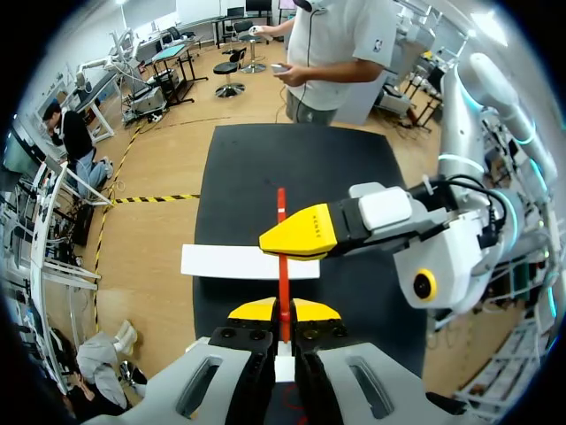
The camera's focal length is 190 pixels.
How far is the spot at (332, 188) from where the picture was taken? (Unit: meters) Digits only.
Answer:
0.54
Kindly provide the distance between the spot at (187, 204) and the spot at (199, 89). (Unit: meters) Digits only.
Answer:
1.73
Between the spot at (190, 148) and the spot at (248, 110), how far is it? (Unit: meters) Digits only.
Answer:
0.73
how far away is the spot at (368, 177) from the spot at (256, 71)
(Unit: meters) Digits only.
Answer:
2.58
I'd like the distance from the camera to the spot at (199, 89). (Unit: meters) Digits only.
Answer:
1.85
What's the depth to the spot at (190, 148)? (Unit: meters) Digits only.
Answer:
1.49
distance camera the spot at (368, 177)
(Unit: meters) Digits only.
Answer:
0.57
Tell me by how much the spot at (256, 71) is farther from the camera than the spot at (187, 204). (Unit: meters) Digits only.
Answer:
0.76
